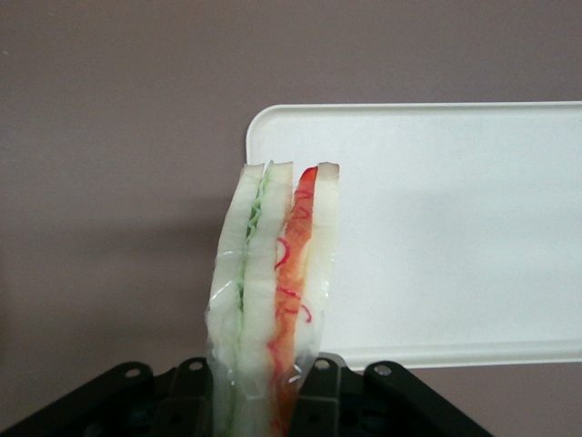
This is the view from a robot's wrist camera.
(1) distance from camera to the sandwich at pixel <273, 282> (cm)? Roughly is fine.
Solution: 13 centimetres
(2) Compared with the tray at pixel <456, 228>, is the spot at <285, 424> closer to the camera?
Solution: Yes
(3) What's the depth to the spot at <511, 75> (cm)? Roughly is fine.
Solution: 34 centimetres
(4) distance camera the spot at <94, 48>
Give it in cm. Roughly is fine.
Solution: 33 centimetres
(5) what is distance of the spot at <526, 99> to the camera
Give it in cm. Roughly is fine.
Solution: 35 centimetres
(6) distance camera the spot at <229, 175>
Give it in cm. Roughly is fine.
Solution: 35 centimetres
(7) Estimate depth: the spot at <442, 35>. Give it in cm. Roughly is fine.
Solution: 34 centimetres
